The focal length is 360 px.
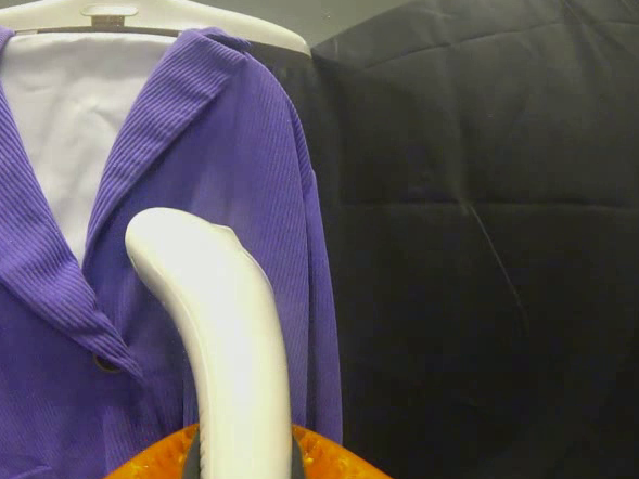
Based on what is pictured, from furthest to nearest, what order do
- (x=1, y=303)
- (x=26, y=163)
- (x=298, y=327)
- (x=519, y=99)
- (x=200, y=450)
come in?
(x=519, y=99), (x=298, y=327), (x=26, y=163), (x=1, y=303), (x=200, y=450)

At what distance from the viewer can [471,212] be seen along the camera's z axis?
576 millimetres

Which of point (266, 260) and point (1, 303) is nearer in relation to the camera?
point (1, 303)

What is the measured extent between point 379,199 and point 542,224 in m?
0.353

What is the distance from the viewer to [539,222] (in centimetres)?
48.2

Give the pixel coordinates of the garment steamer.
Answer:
(226, 378)

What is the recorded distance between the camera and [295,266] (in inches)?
9.53

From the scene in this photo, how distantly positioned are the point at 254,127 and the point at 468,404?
58.6cm

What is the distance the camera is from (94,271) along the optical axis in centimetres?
16.5

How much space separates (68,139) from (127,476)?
211 mm

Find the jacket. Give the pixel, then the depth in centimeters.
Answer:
(28, 302), 12.7 centimeters

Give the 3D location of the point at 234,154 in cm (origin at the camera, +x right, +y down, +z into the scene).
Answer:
(-5.2, -6.3, 21.6)

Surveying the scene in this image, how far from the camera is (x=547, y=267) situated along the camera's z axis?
466mm

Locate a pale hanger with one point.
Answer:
(115,4)

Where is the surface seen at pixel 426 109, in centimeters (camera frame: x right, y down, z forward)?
(22.7, -29.9, 65.6)

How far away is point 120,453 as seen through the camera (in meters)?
0.147

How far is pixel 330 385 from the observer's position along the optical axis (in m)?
0.262

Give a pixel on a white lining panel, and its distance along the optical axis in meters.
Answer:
(72, 129), 0.174 meters

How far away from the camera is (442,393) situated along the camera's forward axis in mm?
559

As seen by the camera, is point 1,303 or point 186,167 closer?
point 1,303

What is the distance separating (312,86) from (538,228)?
75.5cm
